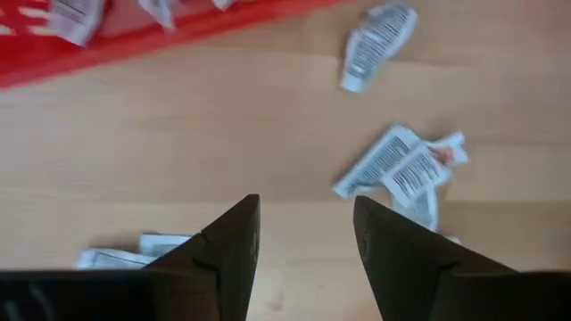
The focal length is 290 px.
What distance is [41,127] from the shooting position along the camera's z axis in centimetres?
16.5

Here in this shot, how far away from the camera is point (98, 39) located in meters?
0.151

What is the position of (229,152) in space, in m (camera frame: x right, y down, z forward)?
(-0.035, -0.006, 0.182)

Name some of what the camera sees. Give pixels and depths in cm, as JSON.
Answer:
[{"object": "red basket", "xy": [134, 40], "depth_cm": 15.3}]

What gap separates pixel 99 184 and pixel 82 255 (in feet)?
0.174

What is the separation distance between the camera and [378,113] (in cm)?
17.9

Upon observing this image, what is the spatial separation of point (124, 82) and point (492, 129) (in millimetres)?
227

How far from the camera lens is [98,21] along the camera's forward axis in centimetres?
14.9

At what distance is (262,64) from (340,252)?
0.140m

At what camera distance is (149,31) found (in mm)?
153

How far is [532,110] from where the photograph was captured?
0.184 meters

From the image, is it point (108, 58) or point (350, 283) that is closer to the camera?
point (108, 58)

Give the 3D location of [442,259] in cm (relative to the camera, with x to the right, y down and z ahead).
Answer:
(3.3, 2.1, 6.1)

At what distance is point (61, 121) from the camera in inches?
6.49

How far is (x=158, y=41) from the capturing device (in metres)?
0.155

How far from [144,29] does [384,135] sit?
0.493 ft

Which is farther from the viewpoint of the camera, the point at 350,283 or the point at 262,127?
the point at 350,283
